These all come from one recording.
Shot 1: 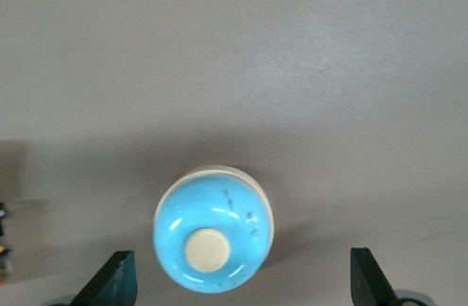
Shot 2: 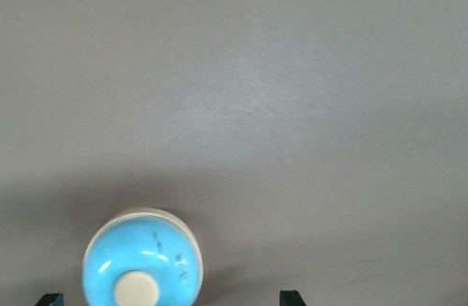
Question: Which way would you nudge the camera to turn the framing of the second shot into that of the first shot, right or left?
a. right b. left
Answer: b. left

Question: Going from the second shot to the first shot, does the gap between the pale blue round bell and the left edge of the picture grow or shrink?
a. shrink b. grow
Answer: b. grow

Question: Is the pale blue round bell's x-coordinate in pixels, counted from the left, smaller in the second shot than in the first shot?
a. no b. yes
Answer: b. yes

